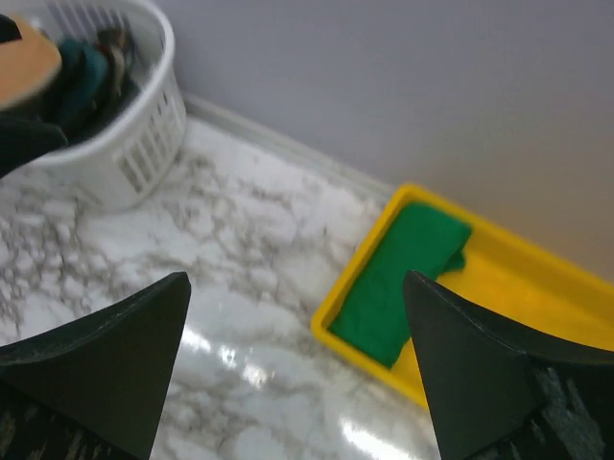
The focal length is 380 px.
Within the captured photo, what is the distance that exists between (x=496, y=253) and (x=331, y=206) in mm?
240

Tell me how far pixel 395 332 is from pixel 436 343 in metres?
0.335

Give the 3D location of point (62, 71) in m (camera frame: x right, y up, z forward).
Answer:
(-0.354, 0.230, 0.533)

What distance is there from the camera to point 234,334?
48.8 cm

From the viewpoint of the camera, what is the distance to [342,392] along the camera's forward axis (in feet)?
1.491

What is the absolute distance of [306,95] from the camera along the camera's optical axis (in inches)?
20.57

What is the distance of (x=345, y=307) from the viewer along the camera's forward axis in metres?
0.451

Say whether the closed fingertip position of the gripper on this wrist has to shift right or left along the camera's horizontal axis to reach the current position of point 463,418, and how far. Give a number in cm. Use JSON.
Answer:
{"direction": "right", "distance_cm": 4.5}

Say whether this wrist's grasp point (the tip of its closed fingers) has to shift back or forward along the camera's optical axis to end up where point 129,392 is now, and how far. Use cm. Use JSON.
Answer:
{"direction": "back", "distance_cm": 4.9}

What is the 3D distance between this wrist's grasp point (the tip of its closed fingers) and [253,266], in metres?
0.391

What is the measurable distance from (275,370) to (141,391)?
0.381 meters

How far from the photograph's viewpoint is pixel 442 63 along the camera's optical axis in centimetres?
37.5

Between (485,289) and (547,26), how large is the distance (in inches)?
12.82

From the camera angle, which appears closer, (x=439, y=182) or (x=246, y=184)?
(x=439, y=182)

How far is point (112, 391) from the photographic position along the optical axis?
9.2 centimetres

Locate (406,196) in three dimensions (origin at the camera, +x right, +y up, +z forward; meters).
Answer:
(0.131, 0.048, 0.513)

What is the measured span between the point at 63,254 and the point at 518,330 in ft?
2.008

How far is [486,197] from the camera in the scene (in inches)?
19.32

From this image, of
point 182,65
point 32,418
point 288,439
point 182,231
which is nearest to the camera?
point 32,418

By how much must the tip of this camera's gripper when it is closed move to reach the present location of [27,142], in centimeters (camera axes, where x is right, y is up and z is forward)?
(-13.5, 6.4, 3.7)

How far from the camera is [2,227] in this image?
566mm

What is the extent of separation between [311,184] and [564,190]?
0.336m

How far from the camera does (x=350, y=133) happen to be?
53.8cm

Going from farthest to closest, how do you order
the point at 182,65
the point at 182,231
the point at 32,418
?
the point at 182,65, the point at 182,231, the point at 32,418

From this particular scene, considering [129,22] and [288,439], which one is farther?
[129,22]

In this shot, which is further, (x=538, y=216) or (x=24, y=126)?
(x=538, y=216)

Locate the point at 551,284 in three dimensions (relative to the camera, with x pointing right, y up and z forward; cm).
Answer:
(31.7, -6.8, 48.9)
